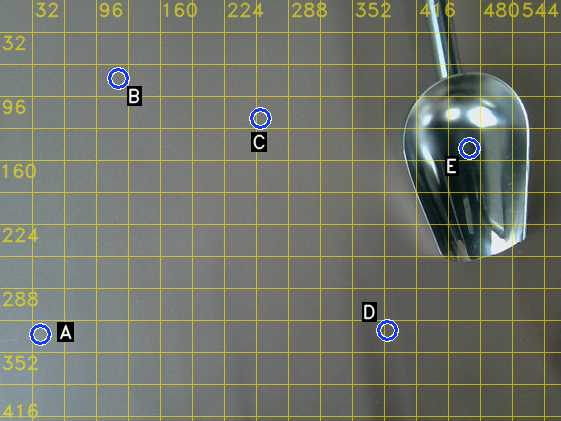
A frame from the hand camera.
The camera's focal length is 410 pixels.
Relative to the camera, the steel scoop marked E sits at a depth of 32.1 centimeters.
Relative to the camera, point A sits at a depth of 34.8 centimeters.
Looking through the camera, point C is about 35.6 centimeters away.
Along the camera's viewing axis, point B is 36.3 centimeters out.
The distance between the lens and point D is 33.9 centimeters.
